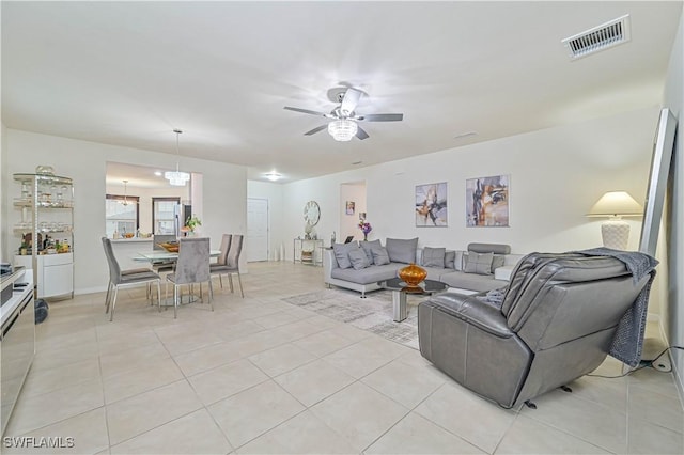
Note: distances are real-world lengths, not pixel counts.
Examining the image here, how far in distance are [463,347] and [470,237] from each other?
11.8 ft

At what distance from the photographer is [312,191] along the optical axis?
342 inches

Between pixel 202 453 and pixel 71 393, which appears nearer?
pixel 202 453

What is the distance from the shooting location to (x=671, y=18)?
200 cm

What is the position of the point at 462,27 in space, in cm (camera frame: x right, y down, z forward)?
(85, -142, 205)

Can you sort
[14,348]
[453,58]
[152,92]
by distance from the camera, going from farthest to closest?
1. [152,92]
2. [453,58]
3. [14,348]

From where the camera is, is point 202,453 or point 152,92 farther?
point 152,92

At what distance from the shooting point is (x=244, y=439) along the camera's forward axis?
5.15ft

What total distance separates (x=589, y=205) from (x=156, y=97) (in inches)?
219

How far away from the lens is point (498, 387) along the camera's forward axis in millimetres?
1783

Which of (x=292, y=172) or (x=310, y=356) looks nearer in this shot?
(x=310, y=356)

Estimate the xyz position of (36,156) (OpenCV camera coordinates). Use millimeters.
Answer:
(-4767, -1110, 4539)

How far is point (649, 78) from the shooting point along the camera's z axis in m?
2.81

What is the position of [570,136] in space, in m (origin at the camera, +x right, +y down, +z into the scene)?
(3.19, -1.28, 4.06)

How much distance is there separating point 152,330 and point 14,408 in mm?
1371

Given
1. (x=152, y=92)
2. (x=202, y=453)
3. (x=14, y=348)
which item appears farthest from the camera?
(x=152, y=92)

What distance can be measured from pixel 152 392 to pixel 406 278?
8.56 ft

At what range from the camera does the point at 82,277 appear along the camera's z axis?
16.1 ft

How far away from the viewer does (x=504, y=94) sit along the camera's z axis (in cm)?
312

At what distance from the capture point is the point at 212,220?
644 centimetres

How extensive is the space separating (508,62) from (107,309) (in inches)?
211

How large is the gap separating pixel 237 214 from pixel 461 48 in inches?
228

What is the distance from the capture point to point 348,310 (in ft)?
12.9
